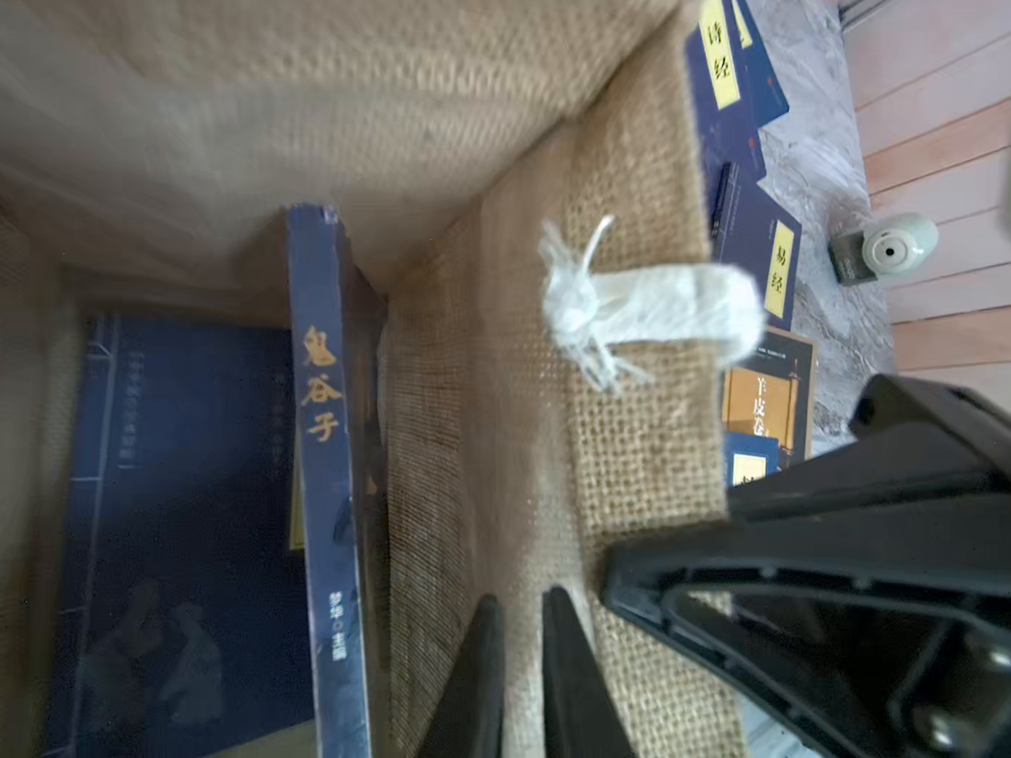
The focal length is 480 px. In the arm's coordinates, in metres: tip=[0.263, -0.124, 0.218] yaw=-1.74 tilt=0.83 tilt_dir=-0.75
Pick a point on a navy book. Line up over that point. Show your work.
Navy book: at (184, 642)
Going straight down, the gripper lands at: (335, 500)
Gap right in the image ~ -0.064 m
Gap up in the image ~ -0.055 m
Image right, in the arm's axes = (cos(yaw), sin(yaw)) = (cos(-1.74), sin(-1.74)) = (-0.168, -0.986)
Image up, in the arm's axes = (-sin(yaw), cos(yaw)) = (0.986, -0.168)
Move = gap right * image right + gap up * image up = -0.064 * (-0.168, -0.986) + (-0.055) * (0.986, -0.168) = (-0.043, 0.072) m
Target = tip + move = (0.263, -0.124) + (-0.043, 0.072) = (0.220, -0.052) m
Length of the move = sqrt((-0.043)**2 + 0.072**2) = 0.084 m
Already lined up (within 0.02 m)? 0.084 >= 0.02, so no
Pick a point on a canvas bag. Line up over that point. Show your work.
Canvas bag: at (130, 75)
Going straight down, the gripper lands at: (335, 500)
Gap right in the image ~ -0.072 m
Gap up in the image ~ 0.084 m
Image right, in the arm's axes = (cos(yaw), sin(yaw)) = (cos(-1.74), sin(-1.74)) = (-0.168, -0.986)
Image up, in the arm's axes = (-sin(yaw), cos(yaw)) = (0.986, -0.168)
Move = gap right * image right + gap up * image up = -0.072 * (-0.168, -0.986) + 0.084 * (0.986, -0.168) = (0.095, 0.057) m
Target = tip + move = (0.263, -0.124) + (0.095, 0.057) = (0.358, -0.067) m
Length of the move = sqrt(0.095**2 + 0.057**2) = 0.111 m
Already lined up (within 0.02 m)? 0.111 >= 0.02, so no
